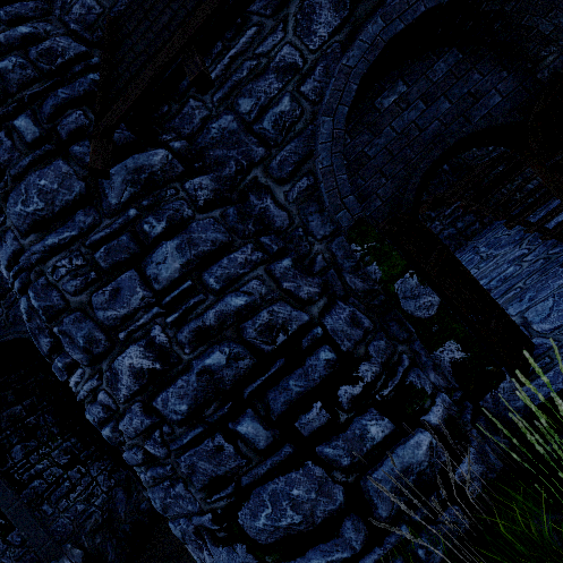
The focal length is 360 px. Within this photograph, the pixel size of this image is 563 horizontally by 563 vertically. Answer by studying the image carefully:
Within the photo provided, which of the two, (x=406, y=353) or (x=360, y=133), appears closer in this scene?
(x=406, y=353)

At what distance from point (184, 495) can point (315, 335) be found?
221 centimetres

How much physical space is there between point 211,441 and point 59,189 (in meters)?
3.13

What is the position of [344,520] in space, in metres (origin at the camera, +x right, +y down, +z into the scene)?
(0.59, 2.28, 3.45)

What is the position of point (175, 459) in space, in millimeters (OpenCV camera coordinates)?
(-1131, 1878, 3675)

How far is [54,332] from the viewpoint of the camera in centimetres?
376

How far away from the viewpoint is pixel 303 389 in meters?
3.59

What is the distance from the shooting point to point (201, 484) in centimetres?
358

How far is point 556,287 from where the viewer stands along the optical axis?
20.3 feet

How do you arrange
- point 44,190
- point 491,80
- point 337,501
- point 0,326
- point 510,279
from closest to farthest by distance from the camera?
point 337,501
point 44,190
point 491,80
point 510,279
point 0,326

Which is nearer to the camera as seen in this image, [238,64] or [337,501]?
[337,501]

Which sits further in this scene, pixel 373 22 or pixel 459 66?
pixel 459 66

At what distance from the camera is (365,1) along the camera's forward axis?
4126 millimetres

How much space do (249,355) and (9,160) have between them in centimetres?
346

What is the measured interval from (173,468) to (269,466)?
3.57 ft

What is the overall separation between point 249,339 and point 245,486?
1.44m

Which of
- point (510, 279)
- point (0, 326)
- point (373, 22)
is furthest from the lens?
point (0, 326)

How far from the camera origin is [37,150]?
12.9ft

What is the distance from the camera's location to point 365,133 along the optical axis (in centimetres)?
520

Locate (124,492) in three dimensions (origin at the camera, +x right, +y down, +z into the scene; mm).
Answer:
(-5422, 7237, 11766)

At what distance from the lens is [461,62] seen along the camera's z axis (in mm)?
5029

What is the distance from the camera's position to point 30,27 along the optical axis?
13.7ft

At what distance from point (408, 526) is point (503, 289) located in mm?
5434
